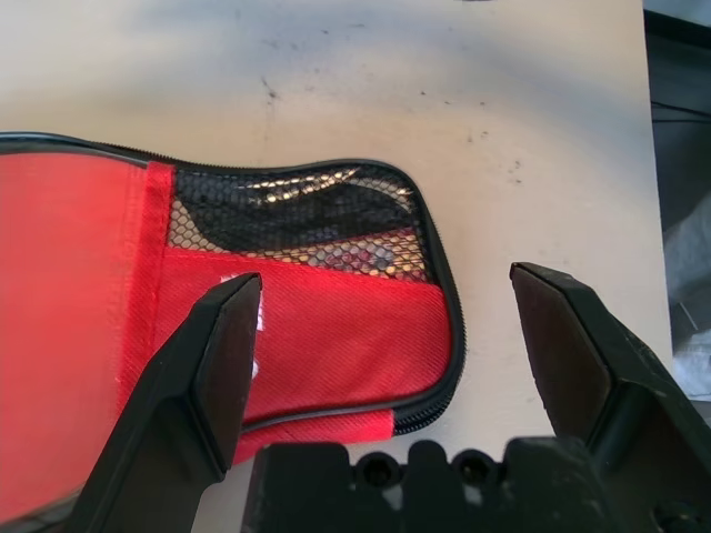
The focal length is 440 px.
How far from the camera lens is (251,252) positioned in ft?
0.619

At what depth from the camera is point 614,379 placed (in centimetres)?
7.5

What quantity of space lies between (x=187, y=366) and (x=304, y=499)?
35 millimetres

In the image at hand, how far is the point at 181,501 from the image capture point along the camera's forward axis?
8.0 centimetres

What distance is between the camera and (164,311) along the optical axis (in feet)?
0.557

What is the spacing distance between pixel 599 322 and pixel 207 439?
0.263ft

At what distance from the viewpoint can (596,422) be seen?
0.080 metres

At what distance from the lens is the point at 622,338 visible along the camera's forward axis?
83mm

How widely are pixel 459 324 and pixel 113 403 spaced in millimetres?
132

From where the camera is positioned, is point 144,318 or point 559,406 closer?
point 559,406

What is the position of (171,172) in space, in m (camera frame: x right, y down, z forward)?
(-0.085, -0.045, 0.202)

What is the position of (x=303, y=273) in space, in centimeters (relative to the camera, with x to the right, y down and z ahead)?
(-2.2, 0.2, 18.4)

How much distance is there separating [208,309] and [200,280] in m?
0.087

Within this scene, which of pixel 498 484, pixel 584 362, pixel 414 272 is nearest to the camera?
pixel 498 484

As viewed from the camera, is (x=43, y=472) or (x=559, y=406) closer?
(x=559, y=406)

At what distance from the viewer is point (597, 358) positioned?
0.080 meters

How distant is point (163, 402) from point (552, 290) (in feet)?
0.273

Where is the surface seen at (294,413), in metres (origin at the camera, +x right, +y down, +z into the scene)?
(-0.022, 0.052, 0.157)

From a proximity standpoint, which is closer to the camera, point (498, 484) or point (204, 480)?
point (498, 484)

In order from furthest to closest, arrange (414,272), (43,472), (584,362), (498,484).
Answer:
(414,272) → (43,472) → (584,362) → (498,484)

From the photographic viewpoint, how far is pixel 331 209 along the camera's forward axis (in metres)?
0.205

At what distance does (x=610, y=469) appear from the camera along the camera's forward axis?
8.0 cm

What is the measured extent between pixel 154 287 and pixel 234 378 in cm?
9.3
